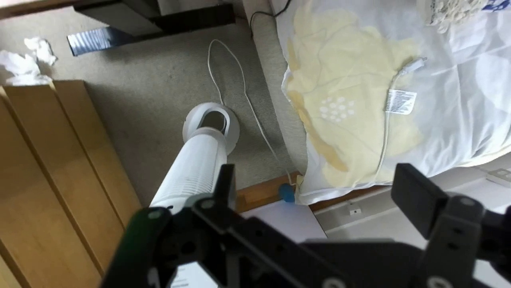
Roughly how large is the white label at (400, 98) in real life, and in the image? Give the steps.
True size ≈ 5.2 cm
Edge pixels: (398, 113), (402, 90)
Size in the image = √((402 - 398)² + (113 - 90)²) = 23 px
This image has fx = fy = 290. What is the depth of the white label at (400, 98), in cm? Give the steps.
Depth = focal length × true size / size in the image = 290 × 5.2 / 23 = 65.6 cm
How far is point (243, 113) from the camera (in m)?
1.367
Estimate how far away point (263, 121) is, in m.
1.384
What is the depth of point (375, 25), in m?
0.618
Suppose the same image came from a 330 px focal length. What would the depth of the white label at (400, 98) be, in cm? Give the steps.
Depth = focal length × true size / size in the image = 330 × 5.2 / 23 = 74.6 cm
